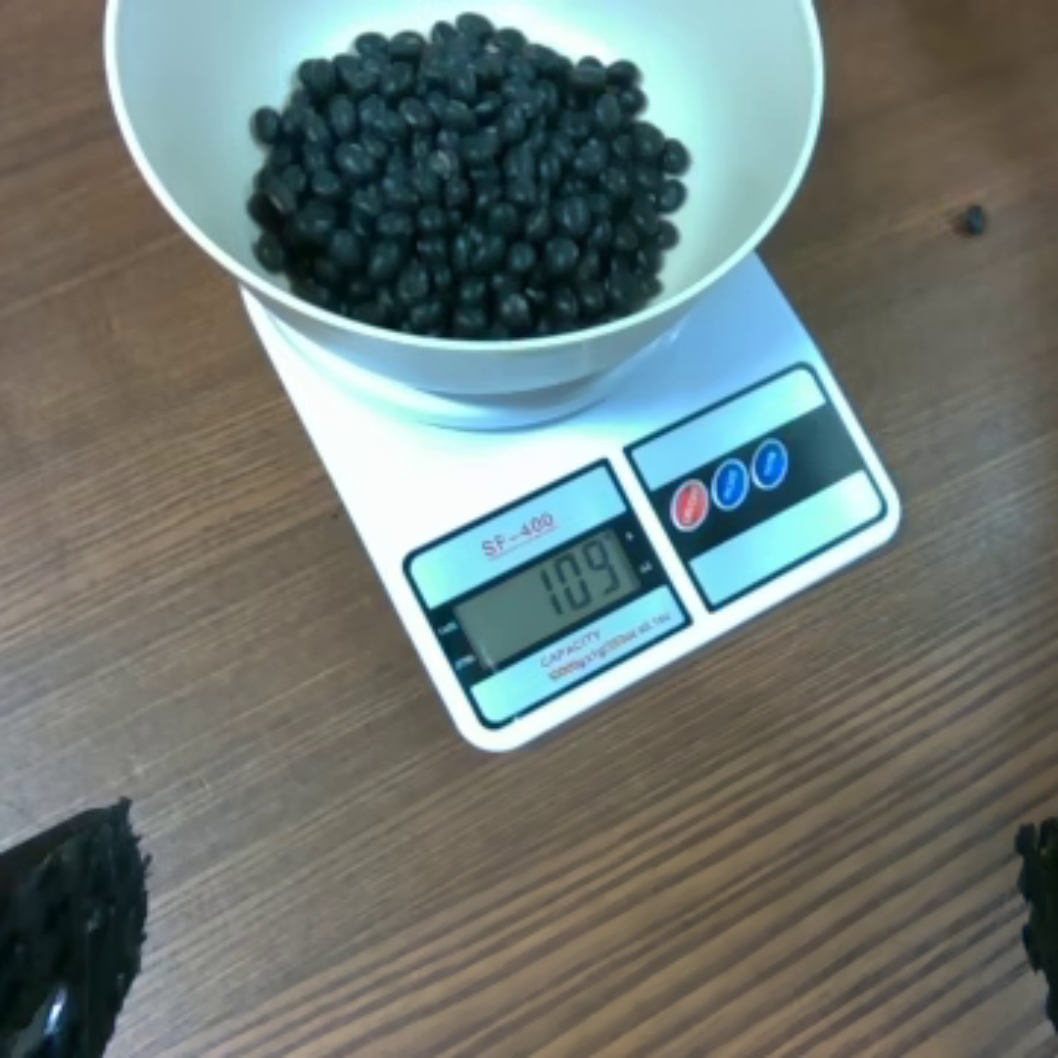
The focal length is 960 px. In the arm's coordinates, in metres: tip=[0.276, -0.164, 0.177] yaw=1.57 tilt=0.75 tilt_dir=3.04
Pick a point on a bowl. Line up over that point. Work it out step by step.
Bowl: pixel (204, 57)
Going straight down, the gripper lands at: (543, 835)
Error right in the picture ≈ -0.096 m
Error up in the picture ≈ 0.192 m
Picture right, in the arm's axes = (cos(yaw), sin(yaw)) = (cos(1.57), sin(1.57)) = (0.001, 1.000)
Picture up, in the arm's axes = (-sin(yaw), cos(yaw)) = (-1.000, 0.001)
Move = error right × picture right + error up × picture up = -0.096 × (0.001, 1.000) + 0.192 × (-1.000, 0.001) = (-0.192, -0.096) m
Goal = tip + move = (0.276, -0.164) + (-0.192, -0.096) = (0.084, -0.260) m
Distance to move = √((-0.192)² + (-0.096)²) = 0.215 m
Lined up before the move (within 0.02 m)? 0.215 ≥ 0.02, so no
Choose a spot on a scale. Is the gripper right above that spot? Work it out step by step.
Scale: pixel (595, 515)
Going straight down, the gripper lands at: (543, 835)
Error right in the picture ≈ 0.012 m
Error up in the picture ≈ 0.090 m
Picture right, in the arm's axes = (cos(yaw), sin(yaw)) = (cos(1.57), sin(1.57)) = (0.001, 1.000)
Picture up, in the arm's axes = (-sin(yaw), cos(yaw)) = (-1.000, 0.001)
Move = error right × picture right + error up × picture up = 0.012 × (0.001, 1.000) + 0.090 × (-1.000, 0.001) = (-0.090, 0.012) m
Goal = tip + move = (0.276, -0.164) + (-0.090, 0.012) = (0.186, -0.152) m
Distance to move = √((-0.090)² + 0.012²) = 0.091 m
Lined up (within 0.02 m)? 0.091 ≥ 0.02, so no
